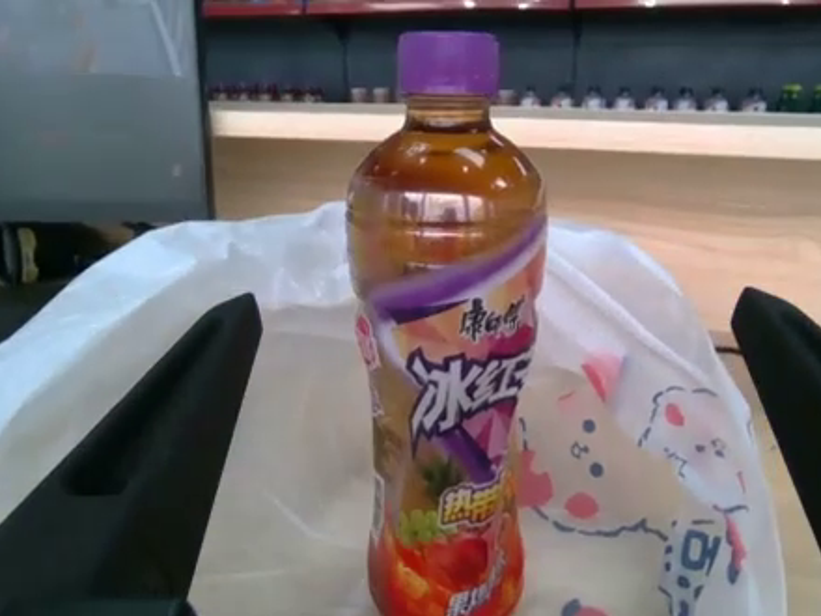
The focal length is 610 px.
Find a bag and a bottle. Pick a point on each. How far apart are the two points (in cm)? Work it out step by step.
Bag: at (648, 521), depth ≈ 28.0 cm
Bottle: at (445, 195), depth ≈ 15.1 cm
Gap in the image plane ≈ 15.1 cm
Depth gap = 28.0 − 15.1 = 12.9 cm
Distance = √(gap in the image plane² + depth gap²) = √(15.1² + 12.9²) = 19.9 cm
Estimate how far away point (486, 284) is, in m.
0.155
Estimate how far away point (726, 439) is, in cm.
24.8
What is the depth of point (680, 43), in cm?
167.8
